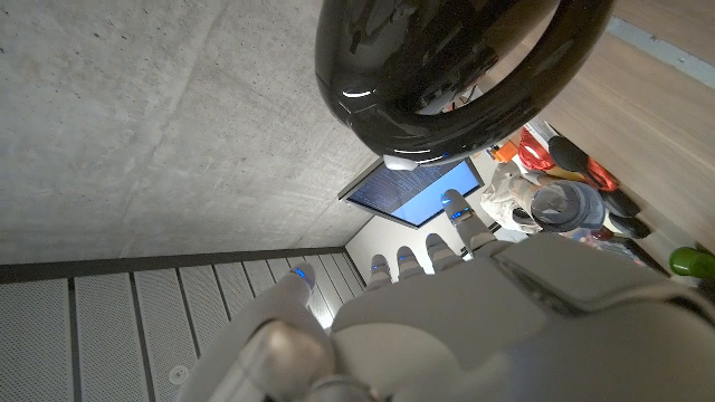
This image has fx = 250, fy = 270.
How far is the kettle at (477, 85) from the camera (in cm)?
17.3
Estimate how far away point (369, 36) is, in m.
0.174
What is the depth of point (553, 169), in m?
0.620
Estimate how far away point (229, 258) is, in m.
1.614
